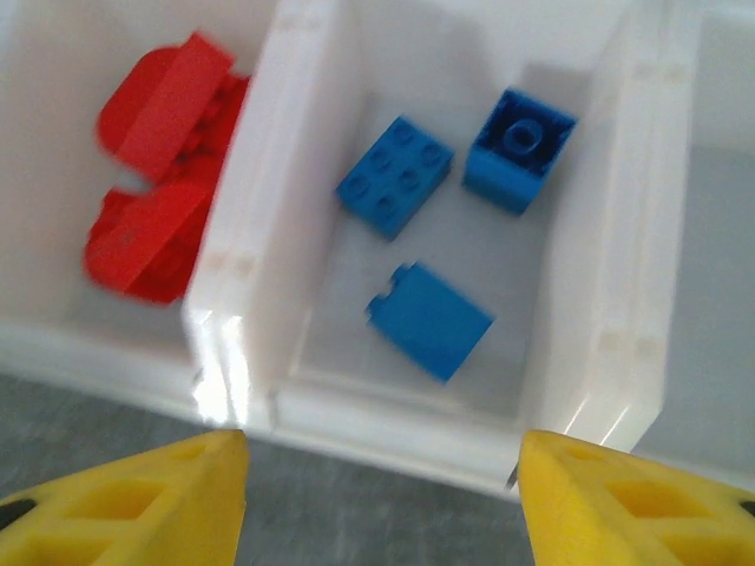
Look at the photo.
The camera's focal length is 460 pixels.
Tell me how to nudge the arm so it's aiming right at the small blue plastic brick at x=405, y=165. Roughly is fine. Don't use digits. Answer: Right: zero inches / up: one inch.
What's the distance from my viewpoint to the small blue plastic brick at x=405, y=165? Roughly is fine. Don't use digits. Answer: Eight inches.
